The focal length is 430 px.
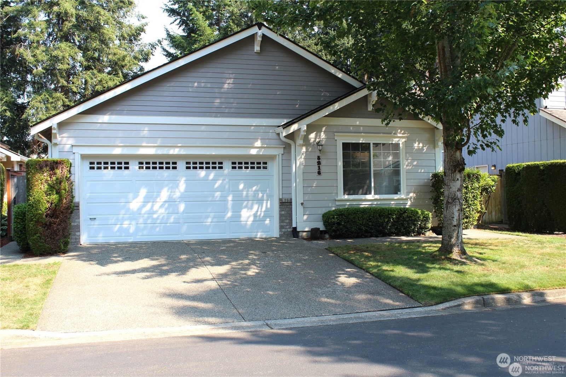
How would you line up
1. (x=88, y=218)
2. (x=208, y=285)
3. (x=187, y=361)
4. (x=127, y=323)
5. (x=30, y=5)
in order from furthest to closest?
(x=30, y=5), (x=88, y=218), (x=208, y=285), (x=127, y=323), (x=187, y=361)

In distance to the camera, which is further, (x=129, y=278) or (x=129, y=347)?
(x=129, y=278)

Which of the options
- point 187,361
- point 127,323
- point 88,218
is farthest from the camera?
point 88,218

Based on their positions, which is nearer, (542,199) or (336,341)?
(336,341)

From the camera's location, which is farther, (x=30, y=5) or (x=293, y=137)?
(x=30, y=5)

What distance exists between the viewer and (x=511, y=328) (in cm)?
534

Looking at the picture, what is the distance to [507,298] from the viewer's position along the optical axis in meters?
6.59

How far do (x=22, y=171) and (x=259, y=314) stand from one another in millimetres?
12604

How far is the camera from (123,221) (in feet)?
37.2

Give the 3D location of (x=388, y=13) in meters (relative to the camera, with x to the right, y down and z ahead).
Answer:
(2.04, -3.39, 8.41)

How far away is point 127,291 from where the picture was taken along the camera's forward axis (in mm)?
6969

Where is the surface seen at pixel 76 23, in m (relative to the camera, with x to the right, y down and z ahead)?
(-13.02, -10.41, 27.38)

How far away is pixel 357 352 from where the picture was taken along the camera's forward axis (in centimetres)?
461

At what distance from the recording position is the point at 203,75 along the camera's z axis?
11.8 metres

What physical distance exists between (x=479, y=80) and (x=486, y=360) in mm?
4572

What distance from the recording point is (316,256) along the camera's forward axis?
31.0ft

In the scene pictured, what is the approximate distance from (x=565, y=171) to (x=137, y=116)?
11.9 metres

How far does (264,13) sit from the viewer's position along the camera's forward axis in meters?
9.55

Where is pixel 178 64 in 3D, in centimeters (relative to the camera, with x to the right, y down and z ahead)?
(-276, -327, 1138)

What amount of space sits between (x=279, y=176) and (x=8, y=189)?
7.74 m

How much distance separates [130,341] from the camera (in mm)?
5129

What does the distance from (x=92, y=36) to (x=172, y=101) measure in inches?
790

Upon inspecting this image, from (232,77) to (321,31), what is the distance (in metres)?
14.9
